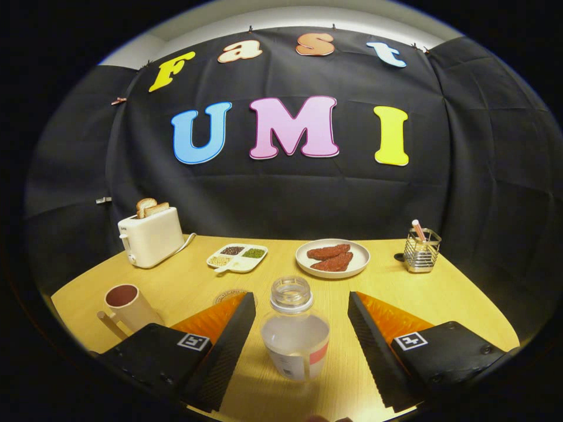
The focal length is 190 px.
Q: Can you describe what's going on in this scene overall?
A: A two-fingered gripper reaches over a light wooden table set with kitchen-style items, including a toaster, a mug, a bottle, a divided dish and a plate of food. Behind the table hangs a black curtain decorated with large colourful letters.
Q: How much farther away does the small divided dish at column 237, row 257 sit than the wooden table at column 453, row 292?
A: 26.4 cm
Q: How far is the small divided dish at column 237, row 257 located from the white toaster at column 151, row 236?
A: 28.2 cm
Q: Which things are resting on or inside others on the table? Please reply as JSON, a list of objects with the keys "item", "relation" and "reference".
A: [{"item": "reddish-brown pieces of food", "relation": "on", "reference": "round white plate"}, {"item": "bread", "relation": "in", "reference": "toaster"}]
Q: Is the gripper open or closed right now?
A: The gripper is open, with its two fingers spread apart.
